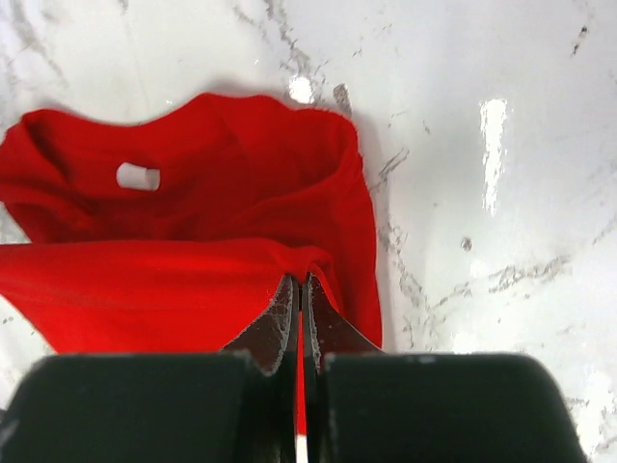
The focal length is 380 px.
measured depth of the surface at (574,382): 20.8 cm
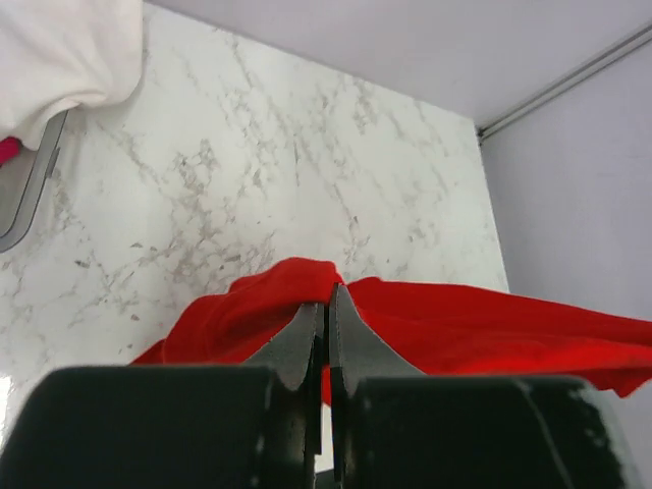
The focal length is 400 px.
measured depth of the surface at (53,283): 44.6 cm
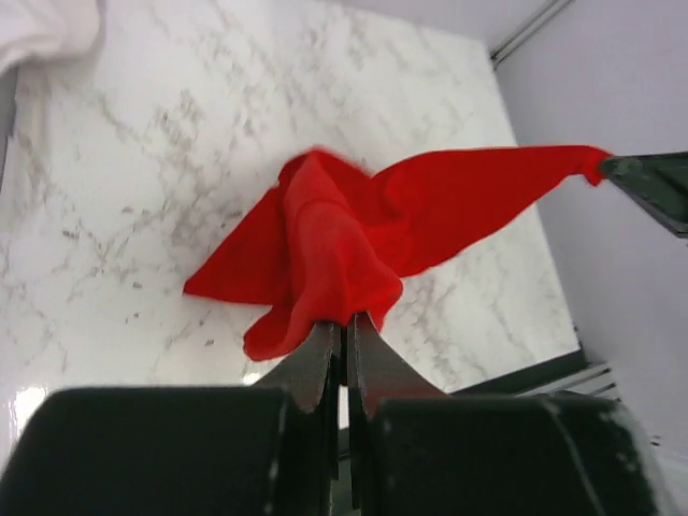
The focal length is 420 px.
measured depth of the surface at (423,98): 79.5 cm
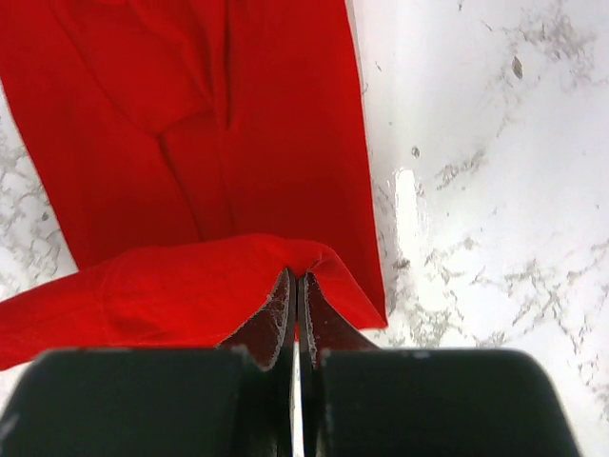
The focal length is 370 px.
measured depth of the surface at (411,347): 29.8 cm
